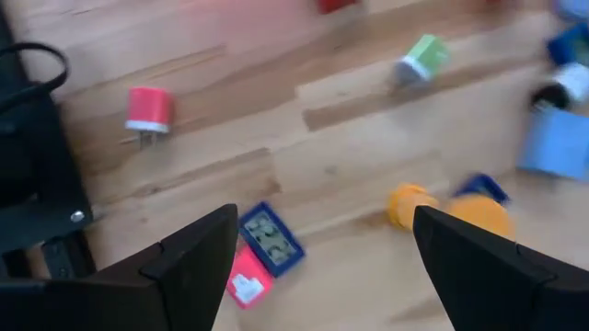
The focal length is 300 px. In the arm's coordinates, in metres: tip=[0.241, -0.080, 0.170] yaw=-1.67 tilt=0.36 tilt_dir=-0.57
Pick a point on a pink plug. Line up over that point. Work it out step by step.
Pink plug: at (150, 109)
Going straight down, the gripper lands at: (276, 184)
Offset right in the picture ≈ -0.104 m
Offset up in the picture ≈ 0.063 m
Picture right, in the arm's axes = (cos(yaw), sin(yaw)) = (cos(-1.67), sin(-1.67)) = (-0.099, -0.995)
Picture up, in the arm's axes = (-sin(yaw), cos(yaw)) = (0.995, -0.099)
Move = offset right × picture right + offset up × picture up = -0.104 × (-0.099, -0.995) + 0.063 × (0.995, -0.099) = (0.073, 0.097) m
Goal = tip + move = (0.241, -0.080) + (0.073, 0.097) = (0.314, 0.017) m
Distance to move = √(0.073² + 0.097²) = 0.121 m
Lined up to begin with (within 0.02 m)? 0.121 ≥ 0.02, so no
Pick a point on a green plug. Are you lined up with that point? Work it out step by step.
Green plug: at (421, 60)
Going straight down, the gripper lands at: (276, 184)
Offset right in the picture ≈ 0.117 m
Offset up in the picture ≈ 0.105 m
Picture right, in the arm's axes = (cos(yaw), sin(yaw)) = (cos(-1.67), sin(-1.67)) = (-0.099, -0.995)
Picture up, in the arm's axes = (-sin(yaw), cos(yaw)) = (0.995, -0.099)
Move = offset right × picture right + offset up × picture up = 0.117 × (-0.099, -0.995) + 0.105 × (0.995, -0.099) = (0.093, -0.127) m
Goal = tip + move = (0.241, -0.080) + (0.093, -0.127) = (0.334, -0.207) m
Distance to move = √(0.093² + (-0.127)²) = 0.157 m
Lined up (within 0.02 m)? 0.157 ≥ 0.02, so no
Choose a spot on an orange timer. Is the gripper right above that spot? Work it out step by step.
Orange timer: at (484, 214)
Going straight down, the gripper lands at: (276, 184)
Offset right in the picture ≈ 0.119 m
Offset up in the picture ≈ -0.012 m
Picture right, in the arm's axes = (cos(yaw), sin(yaw)) = (cos(-1.67), sin(-1.67)) = (-0.099, -0.995)
Picture up, in the arm's axes = (-sin(yaw), cos(yaw)) = (0.995, -0.099)
Move = offset right × picture right + offset up × picture up = 0.119 × (-0.099, -0.995) + (-0.012) × (0.995, -0.099) = (-0.024, -0.117) m
Goal = tip + move = (0.241, -0.080) + (-0.024, -0.117) = (0.217, -0.197) m
Distance to move = √((-0.024)² + (-0.117)²) = 0.119 m
Lined up (within 0.02 m)? 0.119 ≥ 0.02, so no
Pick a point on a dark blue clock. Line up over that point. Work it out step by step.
Dark blue clock: at (271, 240)
Going straight down, the gripper lands at: (276, 184)
Offset right in the picture ≈ -0.005 m
Offset up in the picture ≈ -0.049 m
Picture right, in the arm's axes = (cos(yaw), sin(yaw)) = (cos(-1.67), sin(-1.67)) = (-0.099, -0.995)
Picture up, in the arm's axes = (-sin(yaw), cos(yaw)) = (0.995, -0.099)
Move = offset right × picture right + offset up × picture up = -0.005 × (-0.099, -0.995) + (-0.049) × (0.995, -0.099) = (-0.048, 0.010) m
Goal = tip + move = (0.241, -0.080) + (-0.048, 0.010) = (0.193, -0.070) m
Distance to move = √((-0.048)² + 0.010²) = 0.049 m
Lined up to begin with (within 0.02 m)? 0.049 ≥ 0.02, so no
